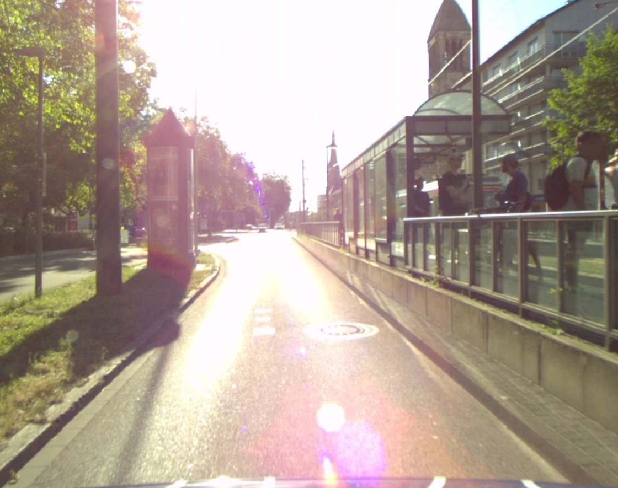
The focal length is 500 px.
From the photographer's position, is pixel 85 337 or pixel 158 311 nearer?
pixel 85 337

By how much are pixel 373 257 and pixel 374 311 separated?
11.8 ft

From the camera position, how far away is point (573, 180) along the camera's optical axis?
215 inches

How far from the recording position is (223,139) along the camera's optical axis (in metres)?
68.5

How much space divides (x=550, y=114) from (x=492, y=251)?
45093mm

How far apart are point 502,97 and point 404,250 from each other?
5035 centimetres

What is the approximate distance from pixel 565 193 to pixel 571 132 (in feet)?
108

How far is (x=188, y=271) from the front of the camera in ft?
52.5

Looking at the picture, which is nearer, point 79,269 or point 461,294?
point 461,294

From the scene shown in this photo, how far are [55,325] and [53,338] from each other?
1.12 metres

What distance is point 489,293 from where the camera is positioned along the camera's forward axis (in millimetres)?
5548

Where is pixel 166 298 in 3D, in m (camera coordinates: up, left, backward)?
(-1.14, 3.06, -10.47)

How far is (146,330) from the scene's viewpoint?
7.48 m

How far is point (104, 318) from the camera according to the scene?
8.17 m

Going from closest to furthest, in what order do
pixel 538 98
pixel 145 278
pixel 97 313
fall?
pixel 97 313 < pixel 145 278 < pixel 538 98

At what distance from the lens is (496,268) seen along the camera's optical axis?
16.6 feet

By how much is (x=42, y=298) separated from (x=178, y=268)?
6289 millimetres

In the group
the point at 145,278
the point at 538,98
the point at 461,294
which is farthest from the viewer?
the point at 538,98

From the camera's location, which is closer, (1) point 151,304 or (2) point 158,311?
(2) point 158,311

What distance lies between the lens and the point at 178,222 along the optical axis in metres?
15.9

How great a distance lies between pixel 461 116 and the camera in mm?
9468

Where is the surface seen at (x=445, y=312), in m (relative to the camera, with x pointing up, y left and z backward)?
(-0.84, -1.64, -6.39)

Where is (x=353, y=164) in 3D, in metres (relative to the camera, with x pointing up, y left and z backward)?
(2.30, -1.20, -14.49)
